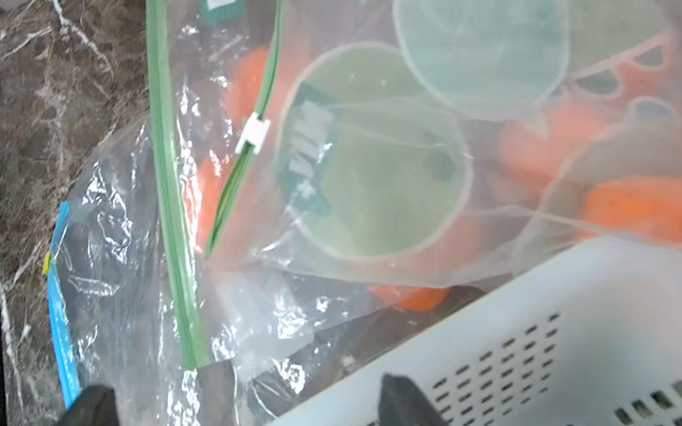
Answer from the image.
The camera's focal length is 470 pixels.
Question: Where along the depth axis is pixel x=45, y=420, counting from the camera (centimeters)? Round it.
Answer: The camera depth at pixel x=45, y=420 is 30 cm.

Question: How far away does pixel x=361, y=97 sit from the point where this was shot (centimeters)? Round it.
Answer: Looking through the camera, pixel x=361, y=97 is about 25 cm away.

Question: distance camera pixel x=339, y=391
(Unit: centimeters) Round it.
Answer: Judging by eye, pixel x=339, y=391 is 20 cm from the camera.

